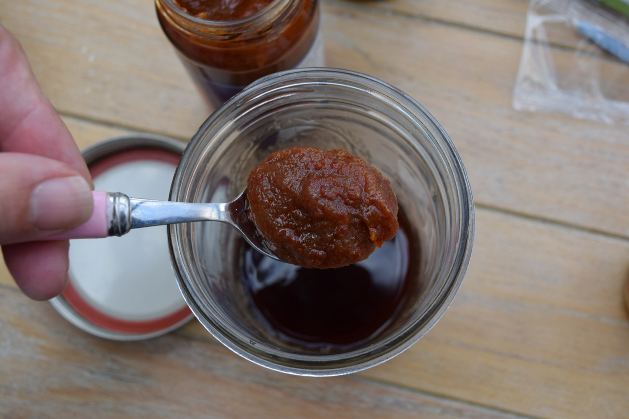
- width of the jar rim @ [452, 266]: 8.7 centimetres
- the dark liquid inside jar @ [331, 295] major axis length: 5.7 centimetres
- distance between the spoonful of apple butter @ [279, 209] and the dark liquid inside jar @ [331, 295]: 5.1 centimetres
